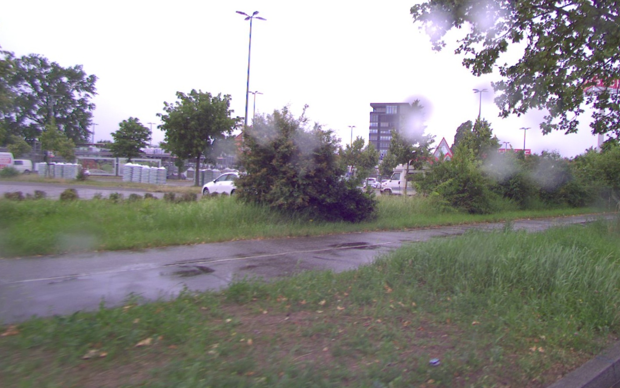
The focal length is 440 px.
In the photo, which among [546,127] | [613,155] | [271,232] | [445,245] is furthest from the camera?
[613,155]

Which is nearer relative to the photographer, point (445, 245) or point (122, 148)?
point (445, 245)

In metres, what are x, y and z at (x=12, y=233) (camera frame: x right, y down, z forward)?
(-5.44, 0.69, 8.51)

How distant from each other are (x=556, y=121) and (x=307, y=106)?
25.6ft

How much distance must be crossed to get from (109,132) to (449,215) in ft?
164

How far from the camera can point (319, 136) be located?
42.7ft

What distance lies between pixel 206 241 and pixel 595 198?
25.0 m

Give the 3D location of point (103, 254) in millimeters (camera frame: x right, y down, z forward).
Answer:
(-3799, 1058, 8420)

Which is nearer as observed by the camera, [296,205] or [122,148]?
[296,205]

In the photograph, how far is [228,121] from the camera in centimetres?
3219

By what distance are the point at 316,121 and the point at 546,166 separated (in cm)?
1485

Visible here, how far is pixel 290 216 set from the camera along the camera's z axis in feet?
42.3

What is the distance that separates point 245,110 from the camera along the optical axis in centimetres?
3218

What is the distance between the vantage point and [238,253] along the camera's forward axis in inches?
333

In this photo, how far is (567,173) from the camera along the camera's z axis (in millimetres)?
22046

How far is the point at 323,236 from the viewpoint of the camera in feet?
37.2

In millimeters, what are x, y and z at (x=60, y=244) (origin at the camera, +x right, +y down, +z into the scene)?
(-4493, 873, 8336)

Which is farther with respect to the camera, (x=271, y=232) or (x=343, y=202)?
(x=343, y=202)

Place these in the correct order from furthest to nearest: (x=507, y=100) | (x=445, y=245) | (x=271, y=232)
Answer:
1. (x=507, y=100)
2. (x=271, y=232)
3. (x=445, y=245)

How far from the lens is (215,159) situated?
32983 mm

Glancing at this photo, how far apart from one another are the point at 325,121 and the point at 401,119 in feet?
49.7

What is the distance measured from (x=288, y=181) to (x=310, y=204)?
110 cm

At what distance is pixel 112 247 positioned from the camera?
8.63 metres
